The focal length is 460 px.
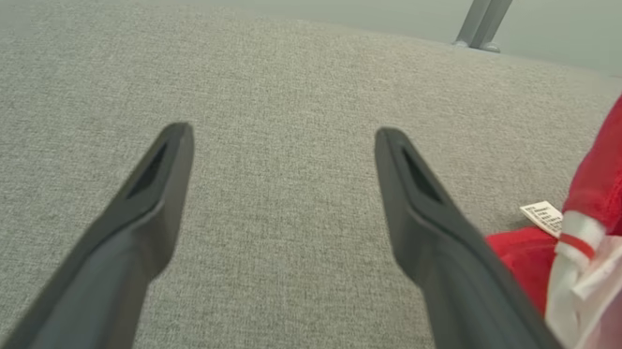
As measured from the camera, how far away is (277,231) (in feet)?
0.798

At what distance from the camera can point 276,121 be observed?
0.303 m

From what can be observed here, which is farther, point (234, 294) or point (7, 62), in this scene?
point (7, 62)

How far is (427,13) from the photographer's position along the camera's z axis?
2.418 ft

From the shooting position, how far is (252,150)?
0.915ft

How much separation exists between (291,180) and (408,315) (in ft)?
0.308

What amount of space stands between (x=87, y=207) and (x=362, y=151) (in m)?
0.168

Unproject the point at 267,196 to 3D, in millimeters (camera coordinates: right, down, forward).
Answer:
(-25, 12, 256)

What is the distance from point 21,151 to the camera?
0.797ft

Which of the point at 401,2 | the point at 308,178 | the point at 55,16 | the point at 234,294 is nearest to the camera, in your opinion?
the point at 234,294

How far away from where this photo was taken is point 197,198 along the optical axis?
245mm

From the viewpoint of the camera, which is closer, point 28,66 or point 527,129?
point 28,66

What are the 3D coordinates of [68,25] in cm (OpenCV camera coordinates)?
(-19.8, -12.0, 34.4)

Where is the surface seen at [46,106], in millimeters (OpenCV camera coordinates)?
(-168, -42, 271)

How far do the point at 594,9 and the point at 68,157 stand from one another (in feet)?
2.713

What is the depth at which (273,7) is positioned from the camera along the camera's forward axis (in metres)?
0.699

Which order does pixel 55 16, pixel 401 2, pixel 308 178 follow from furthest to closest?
pixel 401 2 > pixel 55 16 > pixel 308 178

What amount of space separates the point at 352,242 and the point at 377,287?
0.086 ft

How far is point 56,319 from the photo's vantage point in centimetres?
6.3

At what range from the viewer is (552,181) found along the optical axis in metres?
0.320

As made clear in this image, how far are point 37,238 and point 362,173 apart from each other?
0.180 metres

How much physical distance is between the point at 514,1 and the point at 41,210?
753 millimetres
